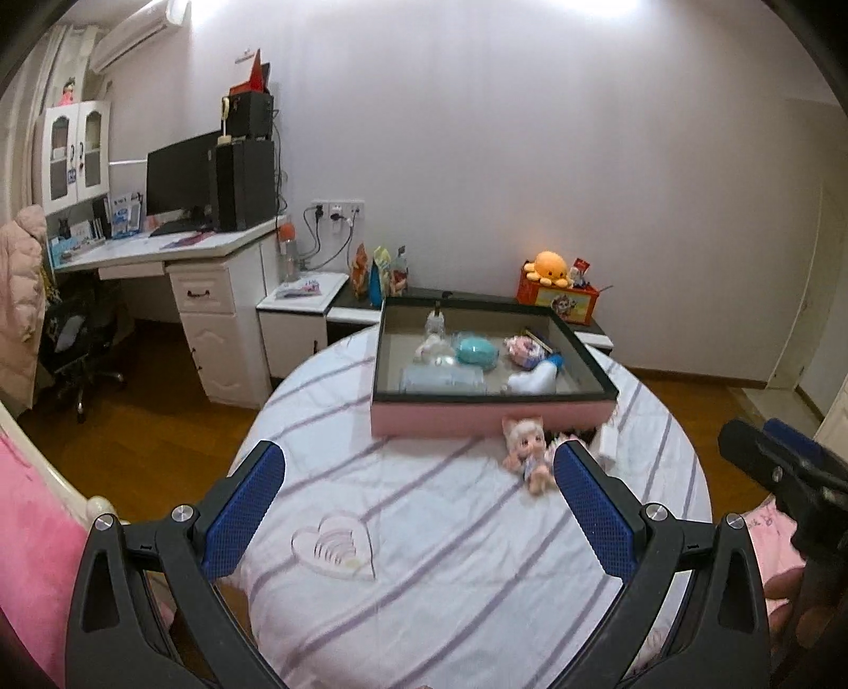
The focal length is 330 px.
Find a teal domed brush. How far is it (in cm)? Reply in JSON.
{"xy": [476, 351], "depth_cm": 42.8}
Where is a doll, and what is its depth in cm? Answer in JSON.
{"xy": [528, 444], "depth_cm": 29.6}
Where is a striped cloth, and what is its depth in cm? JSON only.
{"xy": [451, 530], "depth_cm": 24.2}
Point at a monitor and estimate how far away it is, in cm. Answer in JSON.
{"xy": [175, 183], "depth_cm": 110.9}
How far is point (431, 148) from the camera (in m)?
1.187
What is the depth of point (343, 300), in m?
1.330
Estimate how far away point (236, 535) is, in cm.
6.7
